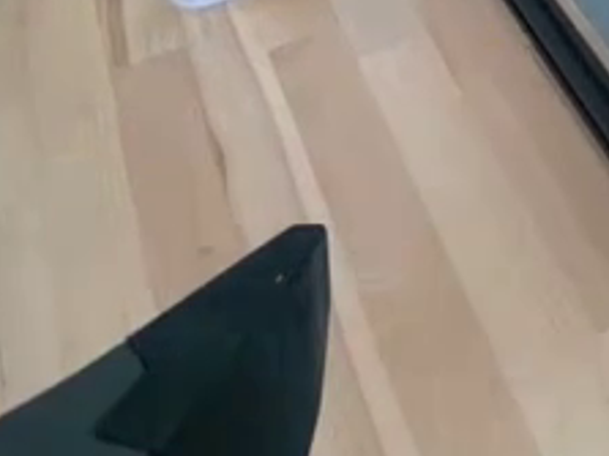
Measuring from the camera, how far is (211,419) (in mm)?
72

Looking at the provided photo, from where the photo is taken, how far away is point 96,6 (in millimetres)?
595

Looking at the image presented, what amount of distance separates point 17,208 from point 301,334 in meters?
0.444

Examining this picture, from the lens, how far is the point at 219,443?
0.074 m

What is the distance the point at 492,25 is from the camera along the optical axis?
0.519 m

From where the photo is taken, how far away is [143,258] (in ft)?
1.560

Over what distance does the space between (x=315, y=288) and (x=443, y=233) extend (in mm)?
356

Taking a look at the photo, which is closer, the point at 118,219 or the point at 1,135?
the point at 118,219

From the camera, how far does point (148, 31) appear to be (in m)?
0.574

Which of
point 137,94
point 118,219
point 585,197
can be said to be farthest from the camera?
point 137,94

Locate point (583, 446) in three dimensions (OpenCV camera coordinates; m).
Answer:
(0.118, 0.092, 0.375)

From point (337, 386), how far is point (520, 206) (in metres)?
0.128

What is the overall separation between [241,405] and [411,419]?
33.2cm

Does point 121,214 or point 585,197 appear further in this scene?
point 121,214

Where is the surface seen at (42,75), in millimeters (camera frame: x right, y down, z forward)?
(-158, -95, 568)

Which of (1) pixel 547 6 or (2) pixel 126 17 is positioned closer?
(1) pixel 547 6

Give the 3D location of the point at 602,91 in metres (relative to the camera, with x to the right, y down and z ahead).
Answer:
(0.161, -0.073, 0.462)

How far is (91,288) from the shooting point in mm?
472

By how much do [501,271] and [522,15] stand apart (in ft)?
0.570

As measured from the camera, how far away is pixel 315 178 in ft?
1.582

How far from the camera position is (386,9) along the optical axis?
0.544 m

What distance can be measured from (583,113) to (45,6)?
1.173ft

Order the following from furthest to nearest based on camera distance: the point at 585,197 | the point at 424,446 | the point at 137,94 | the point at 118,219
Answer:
the point at 137,94
the point at 118,219
the point at 585,197
the point at 424,446
